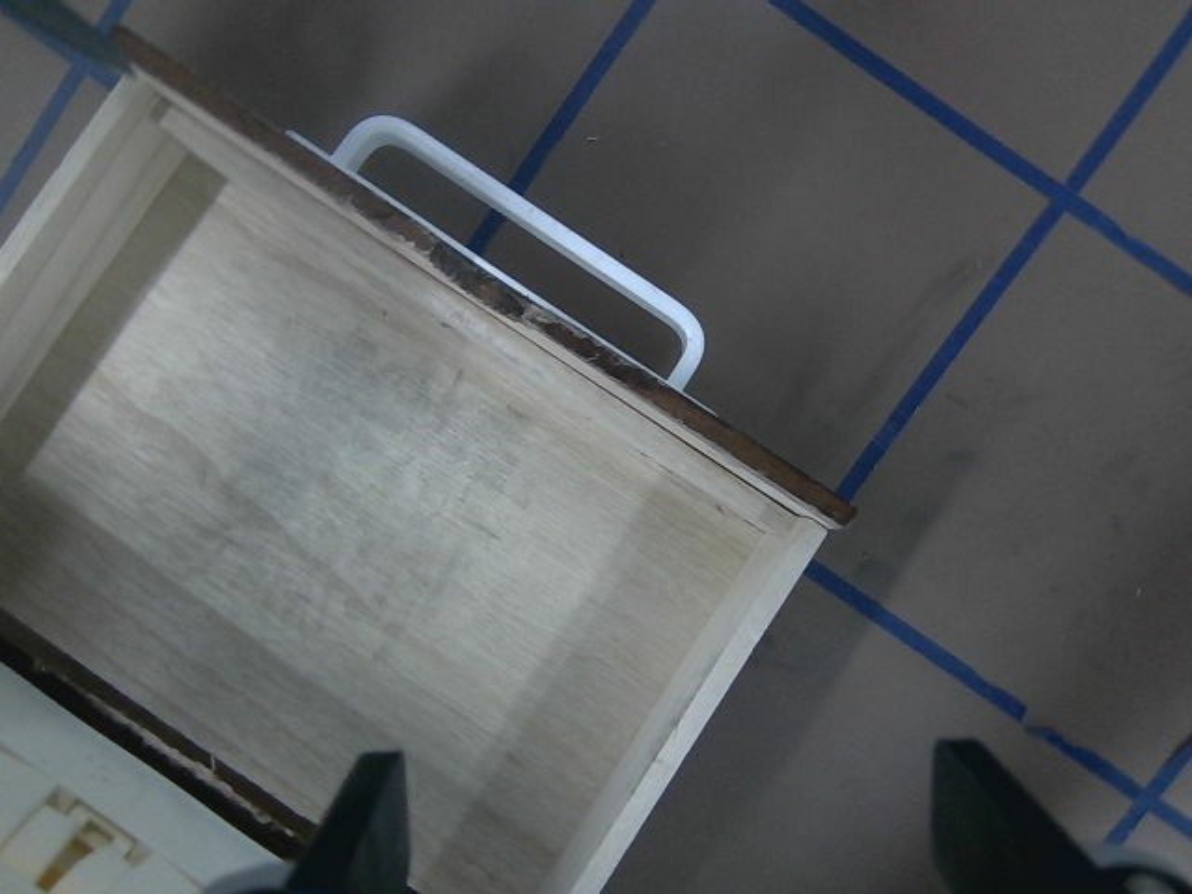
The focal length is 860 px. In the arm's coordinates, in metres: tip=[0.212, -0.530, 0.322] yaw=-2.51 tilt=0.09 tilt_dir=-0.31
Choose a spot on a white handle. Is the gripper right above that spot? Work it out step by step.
White handle: pixel (379, 131)
Going straight down, the gripper lands at: (655, 567)
Error right in the image ≈ -0.109 m
Error up in the image ≈ 0.183 m
Image right, in the arm's axes = (cos(yaw), sin(yaw)) = (cos(-2.51), sin(-2.51)) = (-0.807, -0.590)
Image up, in the arm's axes = (-sin(yaw), cos(yaw)) = (0.590, -0.807)
Move = error right × image right + error up × image up = -0.109 × (-0.807, -0.590) + 0.183 × (0.590, -0.807) = (0.196, -0.083) m
Target = tip + move = (0.212, -0.530) + (0.196, -0.083) = (0.408, -0.613) m
Distance to move = √(0.196² + (-0.083)²) = 0.213 m
Lined up (within 0.02 m)? 0.213 ≥ 0.02, so no
